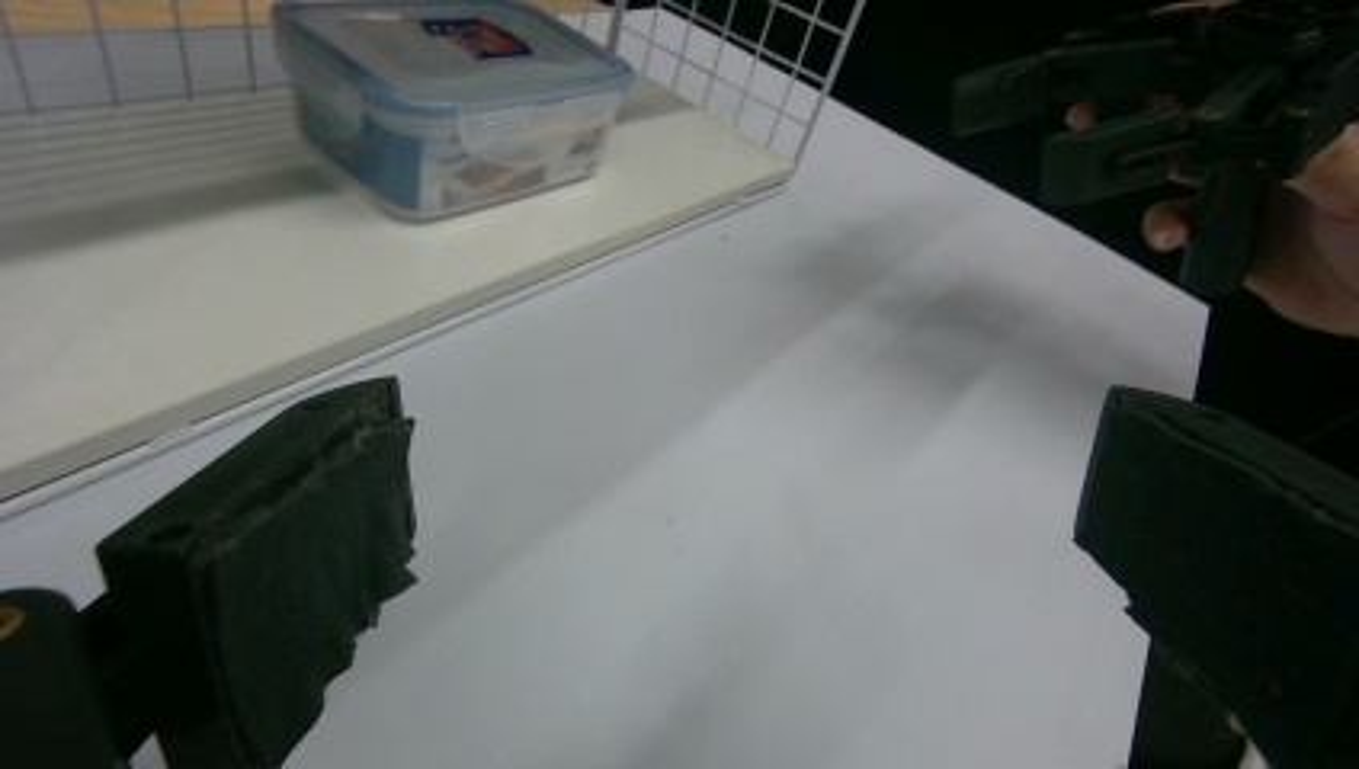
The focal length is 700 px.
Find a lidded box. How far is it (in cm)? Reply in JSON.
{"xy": [447, 97], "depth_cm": 23.9}
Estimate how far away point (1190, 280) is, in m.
0.301
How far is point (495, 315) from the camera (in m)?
0.264
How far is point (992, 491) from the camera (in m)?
0.271
